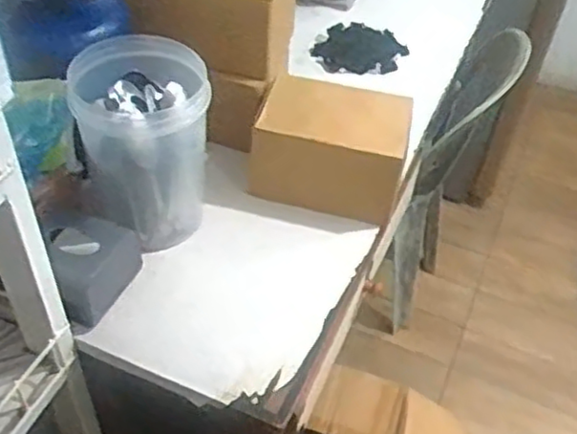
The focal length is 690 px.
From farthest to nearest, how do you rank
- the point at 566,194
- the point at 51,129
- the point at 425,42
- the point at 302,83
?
1. the point at 566,194
2. the point at 425,42
3. the point at 302,83
4. the point at 51,129

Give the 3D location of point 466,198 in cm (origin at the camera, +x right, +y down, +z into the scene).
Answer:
(52.2, -5.5, 203.5)

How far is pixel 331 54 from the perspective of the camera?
4.201 feet

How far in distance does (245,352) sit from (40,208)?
0.305 m

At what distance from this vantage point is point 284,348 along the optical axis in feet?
2.803

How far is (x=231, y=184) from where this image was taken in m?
1.042

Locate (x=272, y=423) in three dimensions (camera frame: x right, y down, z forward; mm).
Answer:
(-18, 231, 771)

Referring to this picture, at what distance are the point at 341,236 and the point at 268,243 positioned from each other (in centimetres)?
10.1

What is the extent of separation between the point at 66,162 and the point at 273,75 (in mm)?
319

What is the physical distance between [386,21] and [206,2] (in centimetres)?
53.9

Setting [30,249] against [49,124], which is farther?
[49,124]

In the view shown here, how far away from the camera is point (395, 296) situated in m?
1.706

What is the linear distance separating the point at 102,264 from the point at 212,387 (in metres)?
0.189

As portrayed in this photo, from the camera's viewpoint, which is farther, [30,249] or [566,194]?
[566,194]

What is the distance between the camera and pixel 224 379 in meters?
0.810

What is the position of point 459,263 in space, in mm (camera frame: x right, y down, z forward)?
(538, 145, 2177)

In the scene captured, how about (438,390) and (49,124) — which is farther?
(438,390)

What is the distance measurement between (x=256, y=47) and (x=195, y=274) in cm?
32.8

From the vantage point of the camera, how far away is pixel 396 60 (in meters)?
1.258

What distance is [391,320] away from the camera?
174.9 cm

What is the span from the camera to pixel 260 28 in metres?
0.944

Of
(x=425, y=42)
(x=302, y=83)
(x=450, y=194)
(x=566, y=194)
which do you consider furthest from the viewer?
(x=566, y=194)

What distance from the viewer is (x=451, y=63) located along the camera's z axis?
4.166 ft
